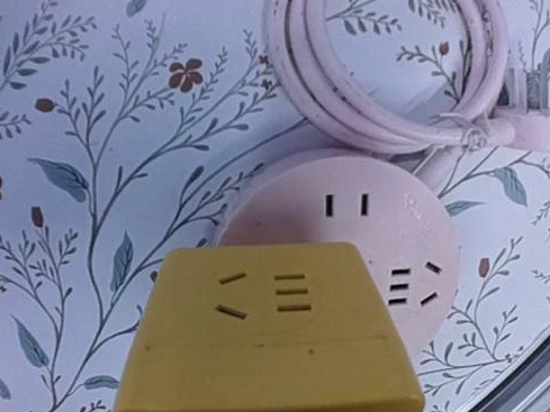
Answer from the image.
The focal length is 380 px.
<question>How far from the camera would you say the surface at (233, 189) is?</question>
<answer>0.156 m.</answer>
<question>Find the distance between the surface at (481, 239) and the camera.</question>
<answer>0.172 m.</answer>
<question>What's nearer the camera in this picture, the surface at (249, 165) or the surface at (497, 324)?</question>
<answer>The surface at (249, 165).</answer>
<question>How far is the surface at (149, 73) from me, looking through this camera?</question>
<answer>0.141 m.</answer>
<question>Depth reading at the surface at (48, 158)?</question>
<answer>0.144 m.</answer>
